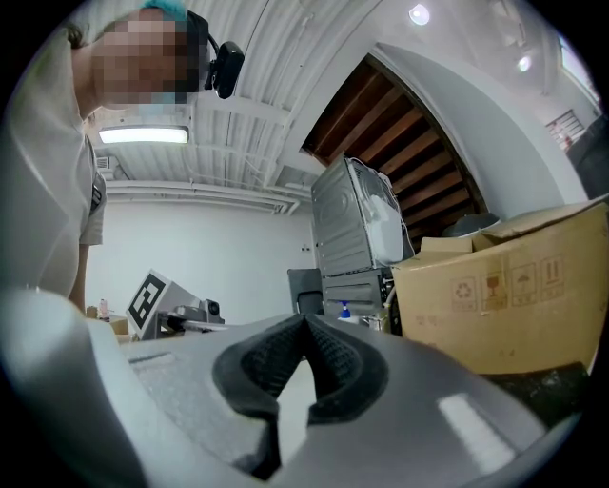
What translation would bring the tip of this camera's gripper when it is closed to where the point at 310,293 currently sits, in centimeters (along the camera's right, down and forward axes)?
(10.0, 79.9, 226.1)

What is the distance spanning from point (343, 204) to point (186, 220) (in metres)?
2.406

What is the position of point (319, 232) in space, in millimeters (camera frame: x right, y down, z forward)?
(116, -90, 1184)

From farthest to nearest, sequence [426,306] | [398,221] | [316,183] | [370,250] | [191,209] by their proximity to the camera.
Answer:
1. [191,209]
2. [316,183]
3. [398,221]
4. [370,250]
5. [426,306]

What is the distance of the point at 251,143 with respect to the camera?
1.664 meters

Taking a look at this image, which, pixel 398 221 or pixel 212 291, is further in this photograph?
pixel 212 291

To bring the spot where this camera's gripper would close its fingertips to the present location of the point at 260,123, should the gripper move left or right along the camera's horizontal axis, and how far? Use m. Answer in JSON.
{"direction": "left", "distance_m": 0.542}

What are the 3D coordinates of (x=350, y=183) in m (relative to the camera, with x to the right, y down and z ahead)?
(0.302, -0.395, 0.892)

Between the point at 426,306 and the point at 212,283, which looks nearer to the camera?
the point at 426,306

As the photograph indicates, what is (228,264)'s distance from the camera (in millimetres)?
2069

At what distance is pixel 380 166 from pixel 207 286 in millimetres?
2879

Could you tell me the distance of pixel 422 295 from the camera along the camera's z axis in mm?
273

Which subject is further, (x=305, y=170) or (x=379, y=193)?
(x=305, y=170)

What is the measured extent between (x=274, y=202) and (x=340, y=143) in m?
1.434

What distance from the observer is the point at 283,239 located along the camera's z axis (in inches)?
104.34

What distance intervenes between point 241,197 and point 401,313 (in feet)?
8.039

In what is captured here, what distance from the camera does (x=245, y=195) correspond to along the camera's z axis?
218.5 cm

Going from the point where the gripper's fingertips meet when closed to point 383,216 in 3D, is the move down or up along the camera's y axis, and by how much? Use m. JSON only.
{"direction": "up", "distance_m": 0.220}

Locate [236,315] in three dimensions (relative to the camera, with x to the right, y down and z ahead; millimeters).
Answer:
(-1011, 1074, 1868)

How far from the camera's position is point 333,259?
40.06 inches

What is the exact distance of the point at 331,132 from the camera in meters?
1.436

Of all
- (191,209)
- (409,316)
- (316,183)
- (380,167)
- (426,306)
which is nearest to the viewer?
(426,306)

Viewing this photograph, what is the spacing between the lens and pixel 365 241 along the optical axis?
776 mm

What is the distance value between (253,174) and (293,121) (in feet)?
3.990

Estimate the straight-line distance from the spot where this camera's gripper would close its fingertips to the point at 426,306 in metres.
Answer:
0.346

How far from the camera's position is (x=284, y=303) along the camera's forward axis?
2260 mm

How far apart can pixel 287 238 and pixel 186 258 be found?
1.746 m
